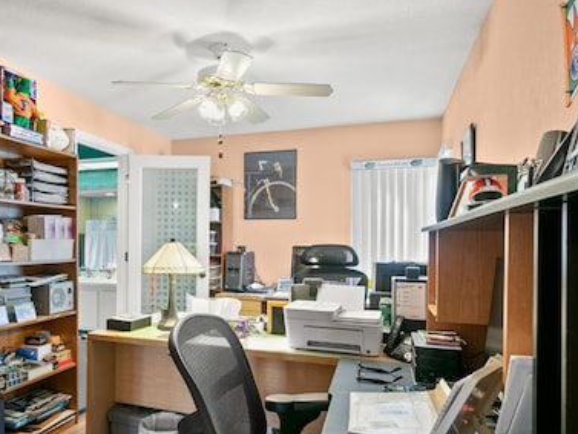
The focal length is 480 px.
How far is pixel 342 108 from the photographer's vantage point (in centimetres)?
431

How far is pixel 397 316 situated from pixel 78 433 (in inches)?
86.2

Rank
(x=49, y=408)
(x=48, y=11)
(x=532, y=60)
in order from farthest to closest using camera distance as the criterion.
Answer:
1. (x=49, y=408)
2. (x=48, y=11)
3. (x=532, y=60)

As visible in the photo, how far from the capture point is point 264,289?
4.67m

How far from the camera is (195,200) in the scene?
169 inches

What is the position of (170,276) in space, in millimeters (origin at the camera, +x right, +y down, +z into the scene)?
(-672, 339, 2603)

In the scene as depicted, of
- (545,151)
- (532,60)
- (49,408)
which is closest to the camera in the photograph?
(545,151)

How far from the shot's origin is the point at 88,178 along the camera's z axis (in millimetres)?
5653

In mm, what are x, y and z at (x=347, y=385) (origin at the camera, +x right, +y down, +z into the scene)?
(204, 619, 1767)

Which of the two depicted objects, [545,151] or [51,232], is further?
[51,232]

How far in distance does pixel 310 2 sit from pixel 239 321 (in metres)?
1.70

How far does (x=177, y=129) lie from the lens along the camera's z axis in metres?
4.88

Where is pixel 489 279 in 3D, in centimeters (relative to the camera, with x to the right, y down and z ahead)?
(66, 21, 170)

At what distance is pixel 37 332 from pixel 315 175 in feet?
10.0

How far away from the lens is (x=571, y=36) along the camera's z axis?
1500 millimetres

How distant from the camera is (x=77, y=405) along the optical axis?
3134 millimetres

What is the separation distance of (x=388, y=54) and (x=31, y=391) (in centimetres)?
320

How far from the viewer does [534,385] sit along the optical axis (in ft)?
2.33

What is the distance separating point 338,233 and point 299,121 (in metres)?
1.18

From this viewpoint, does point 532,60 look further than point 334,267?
No

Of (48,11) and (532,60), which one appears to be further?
(48,11)

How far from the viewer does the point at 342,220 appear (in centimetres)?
493

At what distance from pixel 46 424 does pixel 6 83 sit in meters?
2.10
